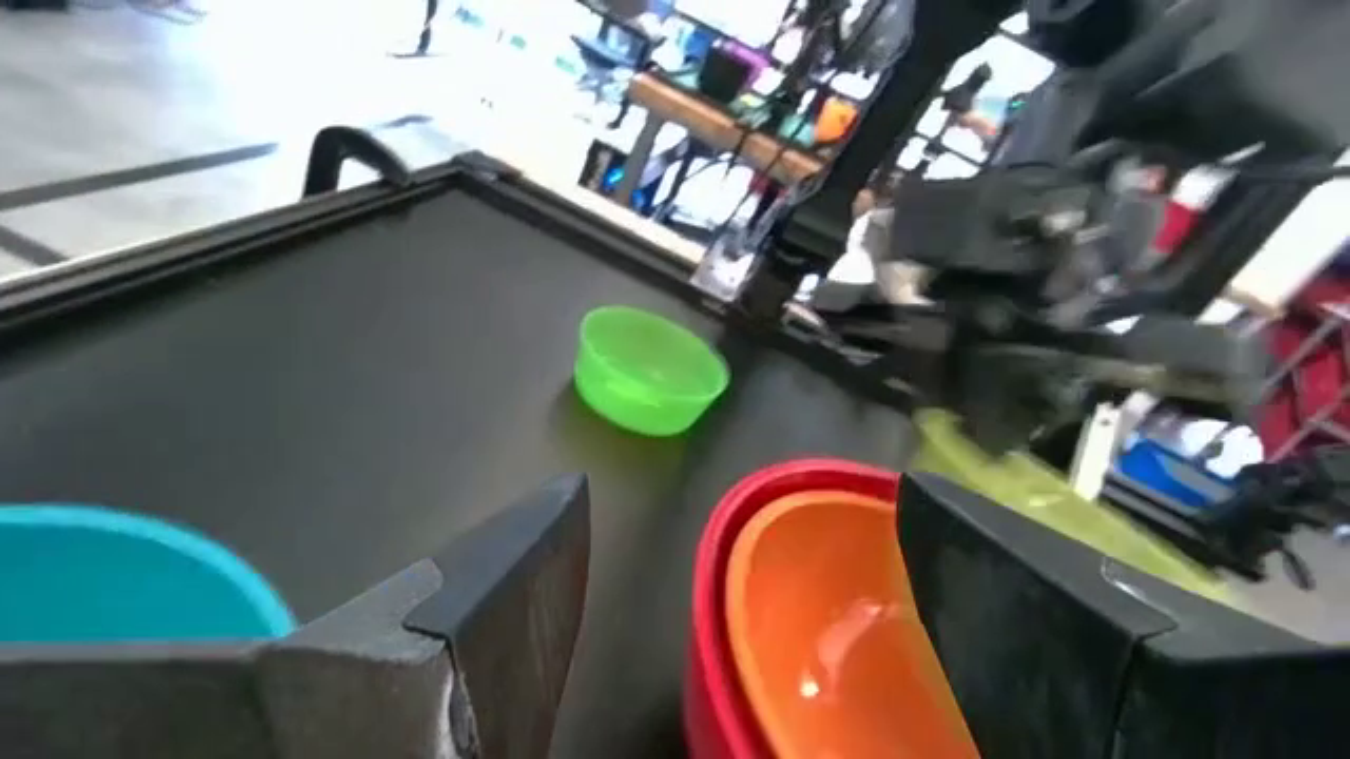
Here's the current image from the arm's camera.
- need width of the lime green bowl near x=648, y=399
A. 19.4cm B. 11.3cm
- B
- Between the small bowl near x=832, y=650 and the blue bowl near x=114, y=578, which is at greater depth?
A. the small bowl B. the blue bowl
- A
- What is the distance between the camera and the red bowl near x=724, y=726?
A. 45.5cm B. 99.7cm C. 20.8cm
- C
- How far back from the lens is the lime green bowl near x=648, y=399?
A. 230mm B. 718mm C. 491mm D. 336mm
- C
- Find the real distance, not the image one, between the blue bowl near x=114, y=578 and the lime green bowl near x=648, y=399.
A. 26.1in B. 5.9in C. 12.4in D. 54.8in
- C
